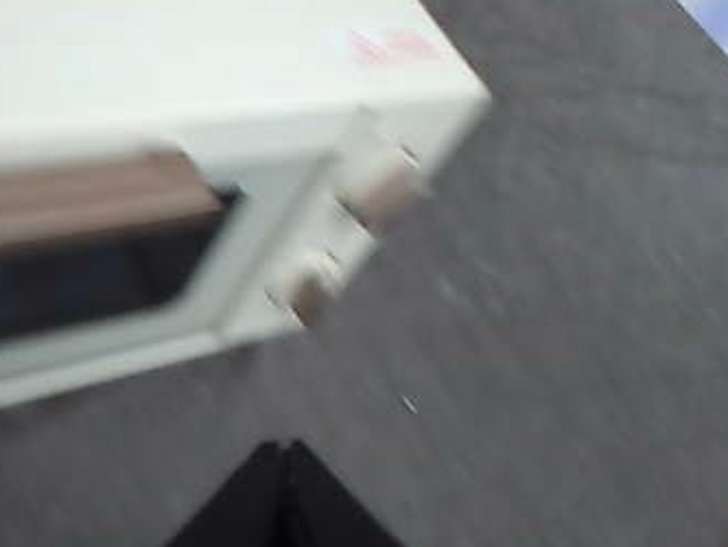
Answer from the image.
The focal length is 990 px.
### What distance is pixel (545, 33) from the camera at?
It's roughly 92.3cm from the lens.

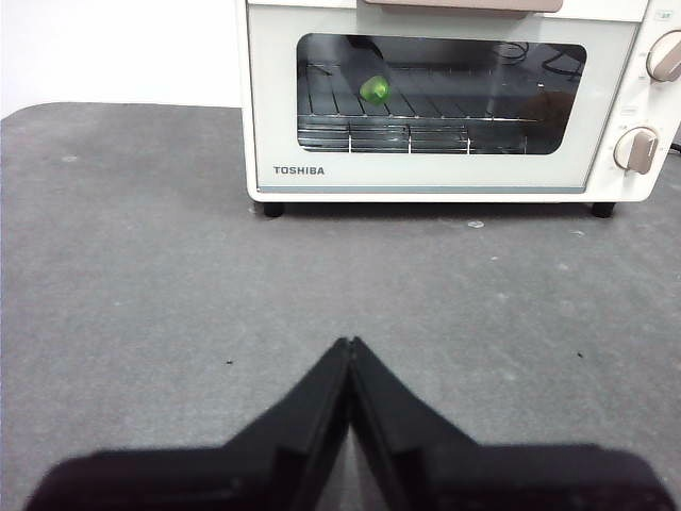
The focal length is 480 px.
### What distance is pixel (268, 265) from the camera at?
It's roughly 37.4cm from the lens.

